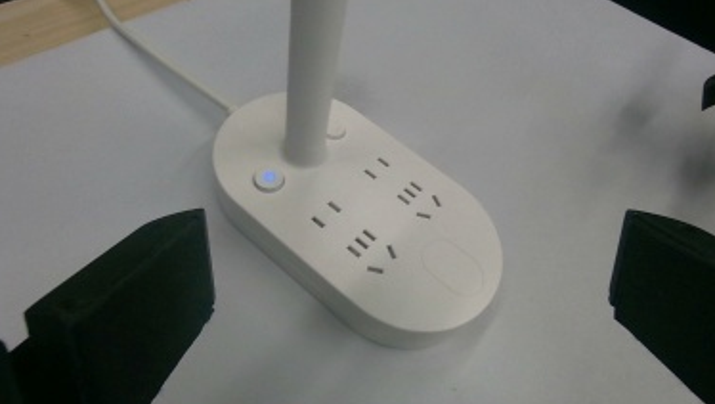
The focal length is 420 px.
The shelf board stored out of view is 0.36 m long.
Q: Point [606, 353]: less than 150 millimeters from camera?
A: no
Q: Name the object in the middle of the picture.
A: It is a white, rounded power strip with several sockets and an upright pole.
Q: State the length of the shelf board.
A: 0.36 m
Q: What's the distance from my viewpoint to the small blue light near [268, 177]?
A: around 220 millimeters
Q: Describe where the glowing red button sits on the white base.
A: The glowing button is blue, not red, and it sits on the left side of the base near the upright pole.
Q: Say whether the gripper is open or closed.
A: It is open.
